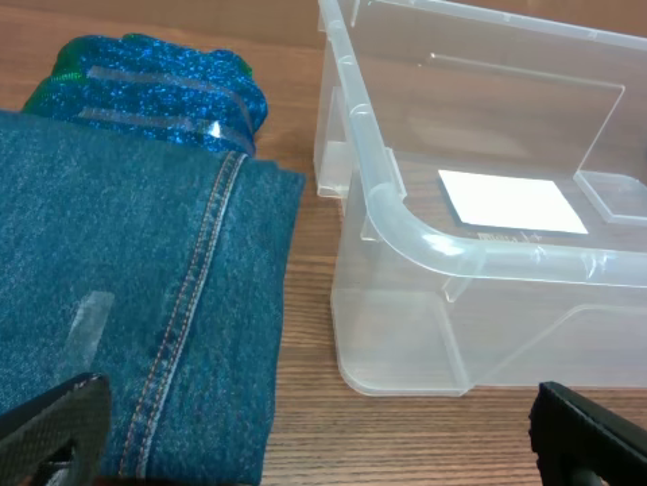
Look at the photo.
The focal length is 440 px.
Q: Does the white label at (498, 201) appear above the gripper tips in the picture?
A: yes
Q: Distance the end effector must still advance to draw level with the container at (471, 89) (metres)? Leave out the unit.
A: 0.324
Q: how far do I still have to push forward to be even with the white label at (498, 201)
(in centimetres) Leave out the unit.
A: 29.8
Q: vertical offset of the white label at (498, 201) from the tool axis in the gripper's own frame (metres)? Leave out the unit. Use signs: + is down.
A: 0.065
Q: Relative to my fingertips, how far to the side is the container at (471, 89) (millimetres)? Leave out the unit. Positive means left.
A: -129
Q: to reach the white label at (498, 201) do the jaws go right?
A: yes
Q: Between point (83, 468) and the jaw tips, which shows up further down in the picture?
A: point (83, 468)
